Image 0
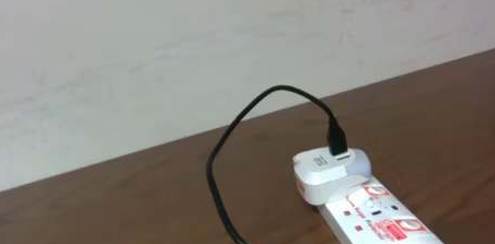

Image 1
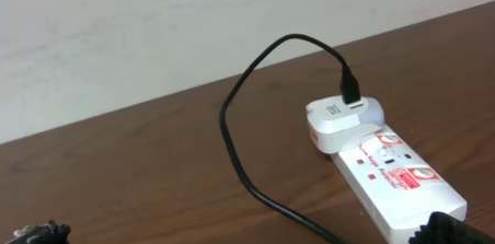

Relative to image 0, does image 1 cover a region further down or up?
Down
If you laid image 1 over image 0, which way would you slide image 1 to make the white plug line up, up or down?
Down
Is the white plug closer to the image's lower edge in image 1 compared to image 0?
No
